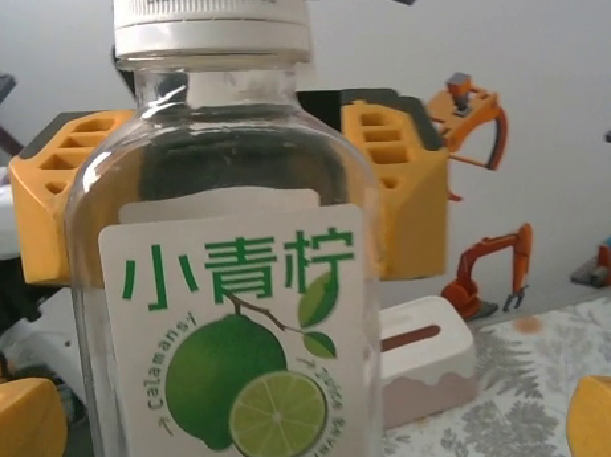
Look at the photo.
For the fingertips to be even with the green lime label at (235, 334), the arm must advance 1.3 cm.
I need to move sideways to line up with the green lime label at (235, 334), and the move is 1.6 cm to the left.
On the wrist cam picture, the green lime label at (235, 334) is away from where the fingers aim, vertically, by 0.5 cm up.
